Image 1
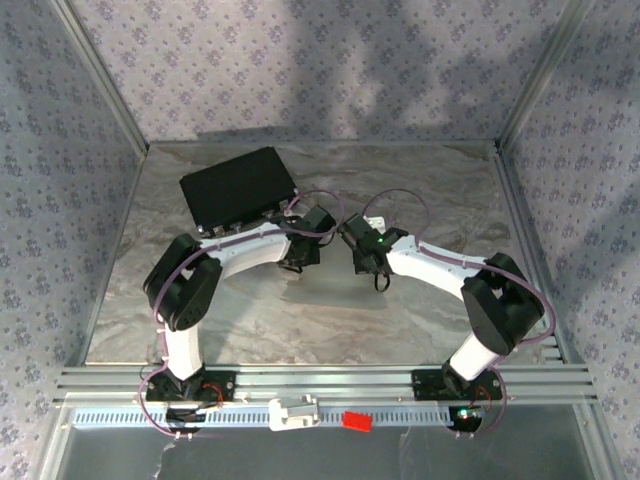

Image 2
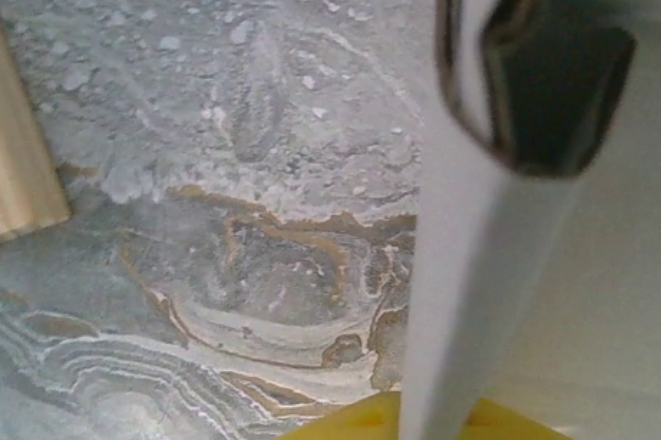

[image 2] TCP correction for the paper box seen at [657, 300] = Right by 0.051 meters, up by 0.005 meters
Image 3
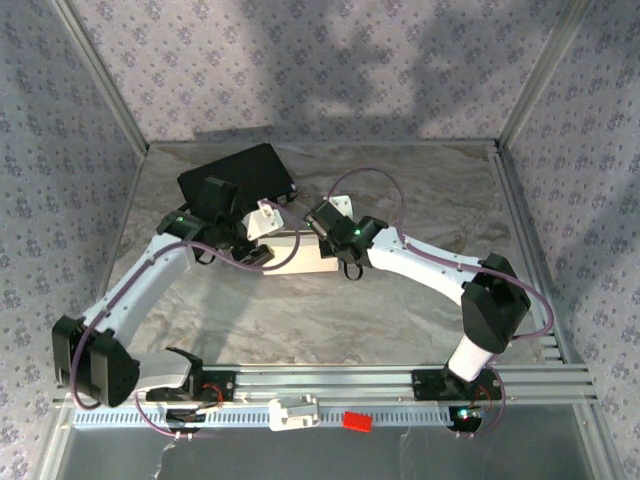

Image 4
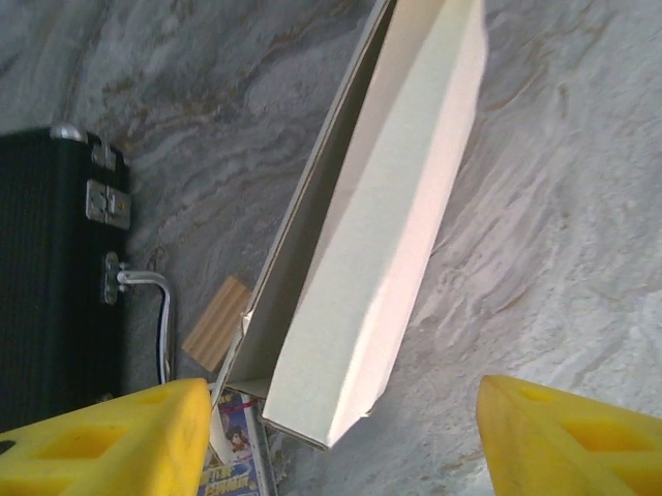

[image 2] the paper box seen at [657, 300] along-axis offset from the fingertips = 0.029 meters
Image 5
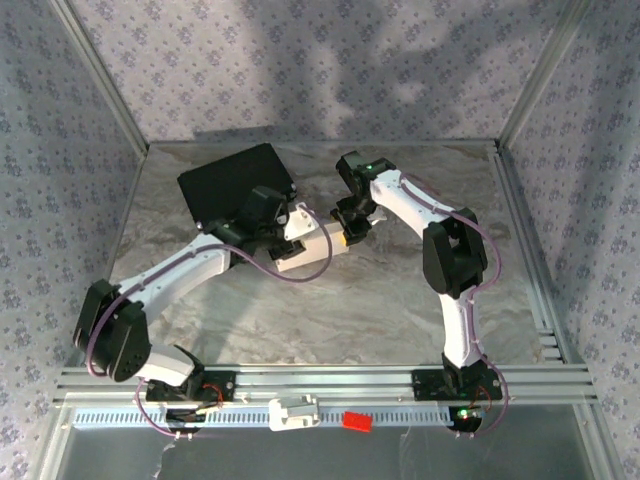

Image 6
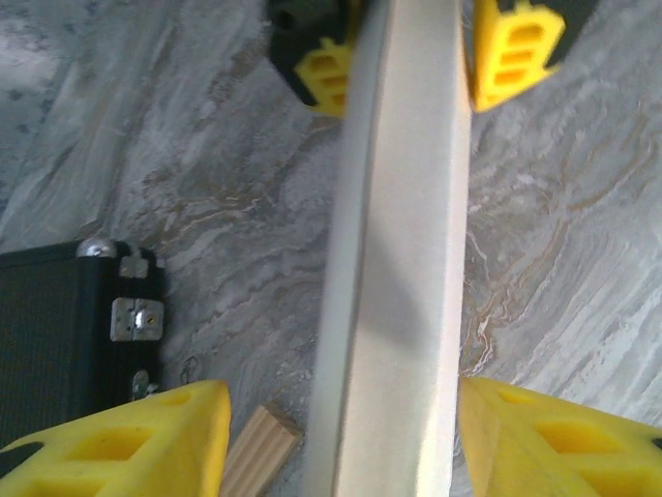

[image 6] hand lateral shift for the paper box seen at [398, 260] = Right by 0.012 meters
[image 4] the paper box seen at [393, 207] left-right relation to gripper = Right
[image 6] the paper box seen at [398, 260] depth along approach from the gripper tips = 0.010 meters
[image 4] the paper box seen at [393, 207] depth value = 0.147 meters
